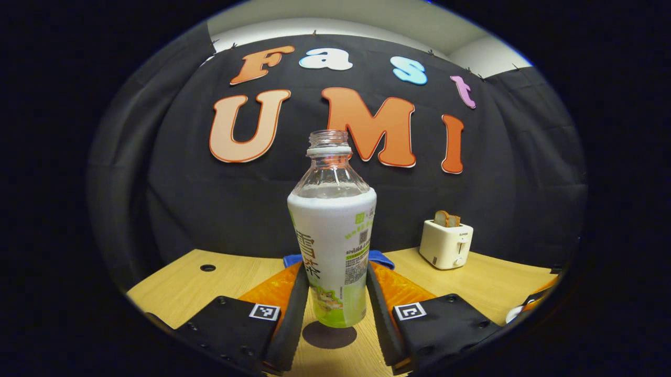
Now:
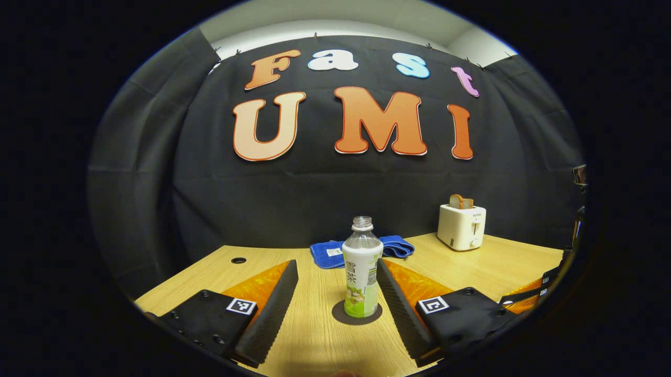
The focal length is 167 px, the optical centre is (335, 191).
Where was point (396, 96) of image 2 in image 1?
[388, 102]
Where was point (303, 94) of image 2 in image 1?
[288, 92]
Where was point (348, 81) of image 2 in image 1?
[339, 82]
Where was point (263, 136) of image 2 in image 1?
[240, 135]
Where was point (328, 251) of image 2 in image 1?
hidden
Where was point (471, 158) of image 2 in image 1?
[461, 173]
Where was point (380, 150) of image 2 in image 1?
[365, 159]
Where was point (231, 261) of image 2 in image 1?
[200, 267]
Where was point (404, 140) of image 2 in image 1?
[392, 150]
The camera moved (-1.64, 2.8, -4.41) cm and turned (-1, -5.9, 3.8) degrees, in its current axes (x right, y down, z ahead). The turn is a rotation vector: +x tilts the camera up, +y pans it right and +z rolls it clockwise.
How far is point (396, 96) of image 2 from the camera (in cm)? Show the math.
Same point in image 1: (388, 102)
Lens distortion: too large to triangulate
Depth ~ 52.8 cm
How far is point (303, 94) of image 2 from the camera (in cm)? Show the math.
Same point in image 1: (288, 92)
Lens distortion: too large to triangulate
Depth ~ 52.0 cm
